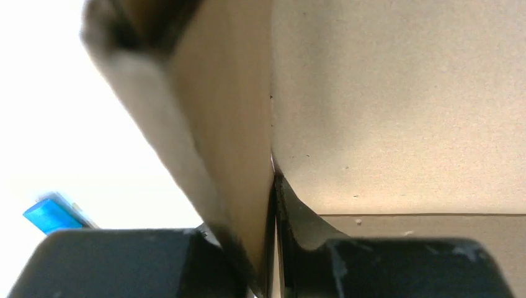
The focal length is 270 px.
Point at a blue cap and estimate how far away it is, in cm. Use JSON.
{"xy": [46, 214], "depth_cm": 19.6}
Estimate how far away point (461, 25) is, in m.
0.127
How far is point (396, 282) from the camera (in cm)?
3.0
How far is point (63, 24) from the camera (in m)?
0.144
